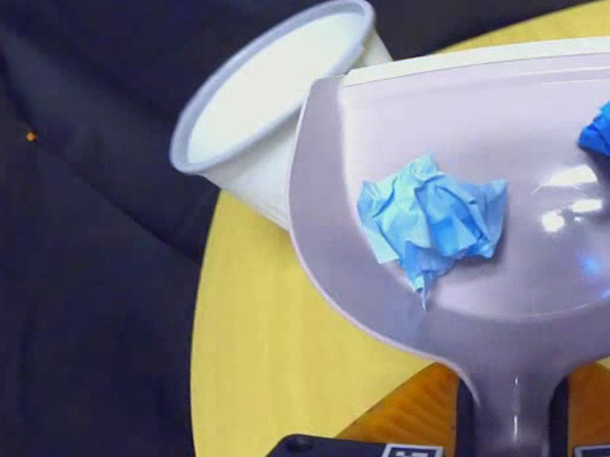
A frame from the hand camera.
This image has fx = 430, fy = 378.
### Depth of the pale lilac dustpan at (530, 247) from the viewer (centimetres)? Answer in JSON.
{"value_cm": 13.0}

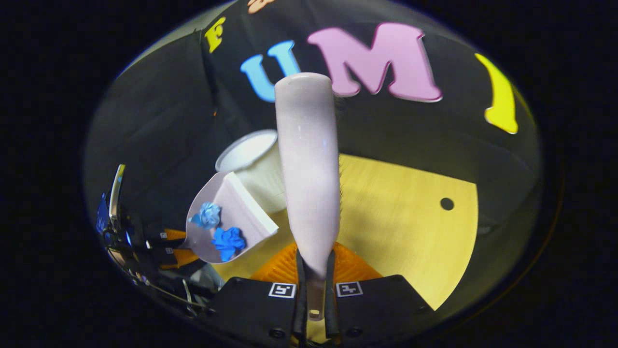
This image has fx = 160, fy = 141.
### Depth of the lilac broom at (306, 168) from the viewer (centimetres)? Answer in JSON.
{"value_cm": 8.3}

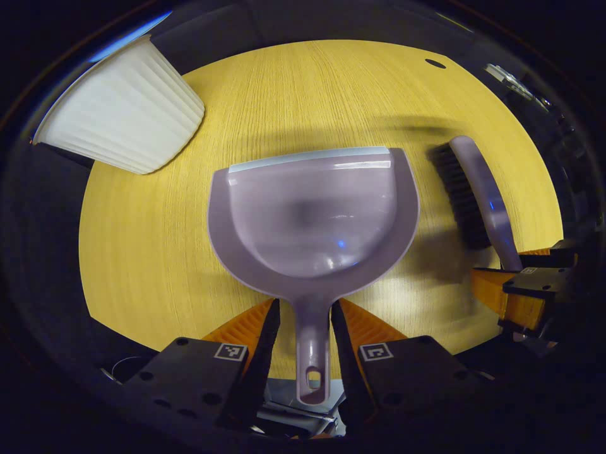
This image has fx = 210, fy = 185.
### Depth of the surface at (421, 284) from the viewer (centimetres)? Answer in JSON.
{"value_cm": 15.6}

